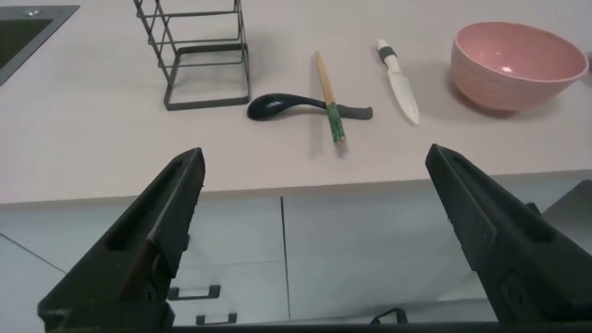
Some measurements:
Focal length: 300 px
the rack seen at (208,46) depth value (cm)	51.3
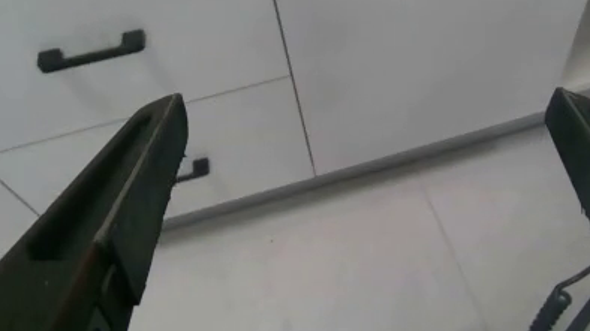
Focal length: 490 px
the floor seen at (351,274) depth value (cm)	78.8
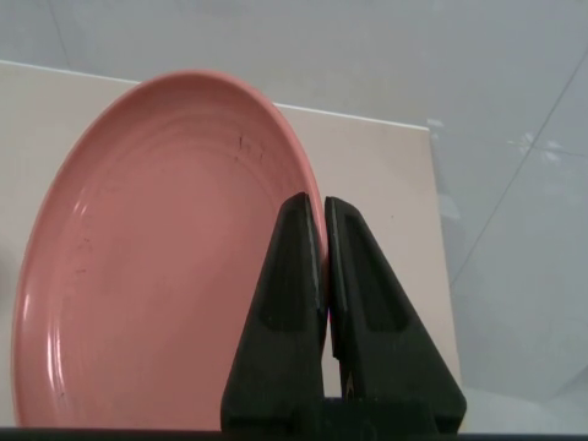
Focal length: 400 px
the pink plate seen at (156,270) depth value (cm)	18.6
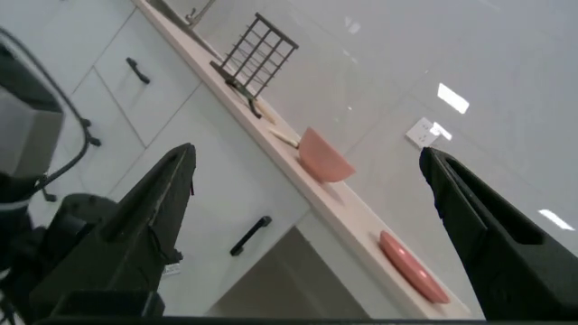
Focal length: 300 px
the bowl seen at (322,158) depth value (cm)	58.9
